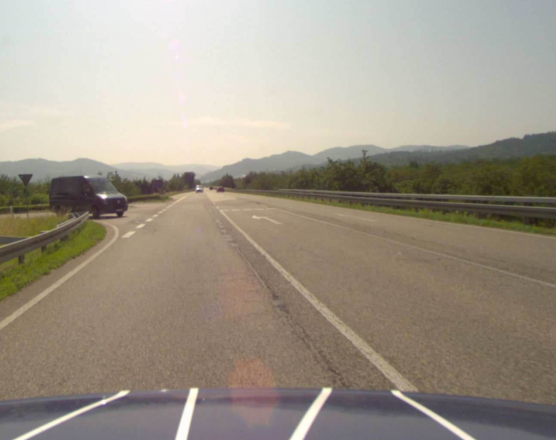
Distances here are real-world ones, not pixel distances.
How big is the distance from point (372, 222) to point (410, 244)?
532 centimetres

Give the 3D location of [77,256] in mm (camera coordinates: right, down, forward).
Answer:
(-4962, 921, 8977)

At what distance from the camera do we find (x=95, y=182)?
21.3m

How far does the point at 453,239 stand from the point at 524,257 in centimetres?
260

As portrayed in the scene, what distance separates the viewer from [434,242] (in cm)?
1102

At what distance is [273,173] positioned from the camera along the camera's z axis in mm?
79085

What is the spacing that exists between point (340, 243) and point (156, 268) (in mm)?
4947

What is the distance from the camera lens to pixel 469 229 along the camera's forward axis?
13972mm

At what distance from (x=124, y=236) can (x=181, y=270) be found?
6.74m

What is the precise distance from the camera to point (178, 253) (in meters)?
9.73

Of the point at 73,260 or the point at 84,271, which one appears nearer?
the point at 84,271

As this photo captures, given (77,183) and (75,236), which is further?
(77,183)

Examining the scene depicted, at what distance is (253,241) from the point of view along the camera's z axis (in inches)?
445

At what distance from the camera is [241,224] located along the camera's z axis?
51.5 ft

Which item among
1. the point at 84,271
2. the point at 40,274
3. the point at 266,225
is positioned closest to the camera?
the point at 40,274

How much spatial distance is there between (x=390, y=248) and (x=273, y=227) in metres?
5.41

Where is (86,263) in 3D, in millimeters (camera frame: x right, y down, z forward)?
(-4411, 1036, 8407)

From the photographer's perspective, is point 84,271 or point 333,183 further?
point 333,183

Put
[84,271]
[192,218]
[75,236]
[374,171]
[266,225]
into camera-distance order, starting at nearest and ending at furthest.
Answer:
[84,271], [75,236], [266,225], [192,218], [374,171]

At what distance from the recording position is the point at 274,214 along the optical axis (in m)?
20.6

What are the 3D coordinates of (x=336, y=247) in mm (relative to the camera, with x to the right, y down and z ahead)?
(1312, 639, 10292)

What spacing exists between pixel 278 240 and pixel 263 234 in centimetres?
166

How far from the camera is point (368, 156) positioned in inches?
1700
